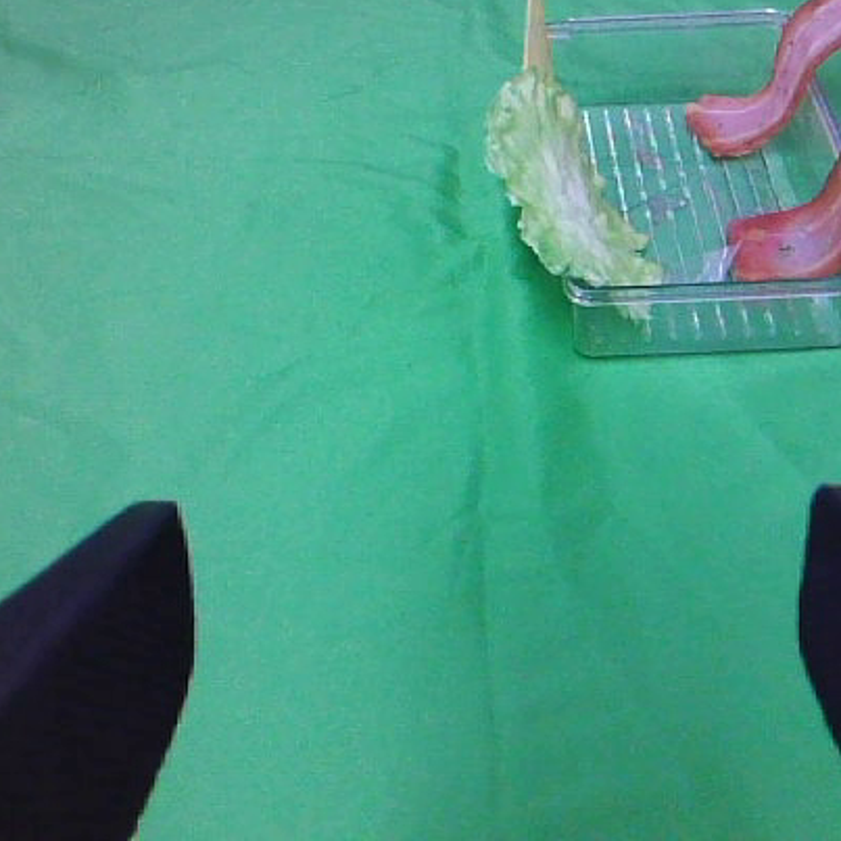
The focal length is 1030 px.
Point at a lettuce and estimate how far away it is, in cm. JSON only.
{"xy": [570, 226], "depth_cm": 42.4}
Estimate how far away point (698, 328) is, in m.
0.44
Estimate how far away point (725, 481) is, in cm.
40.8
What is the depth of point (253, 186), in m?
0.53
